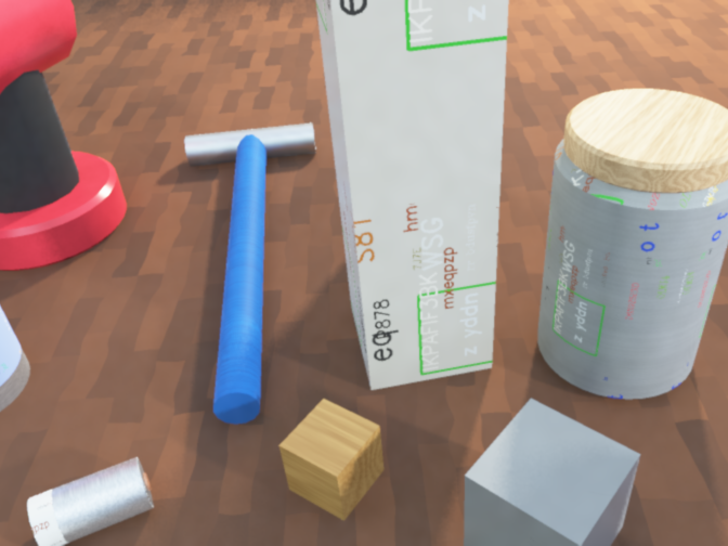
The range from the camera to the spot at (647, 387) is 0.37 metres.
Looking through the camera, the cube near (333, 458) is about 0.33 metres away.
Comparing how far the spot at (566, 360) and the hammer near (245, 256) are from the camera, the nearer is the spot at (566, 360).
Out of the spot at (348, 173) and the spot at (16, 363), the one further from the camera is the spot at (16, 363).
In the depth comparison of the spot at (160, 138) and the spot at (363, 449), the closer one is the spot at (363, 449).
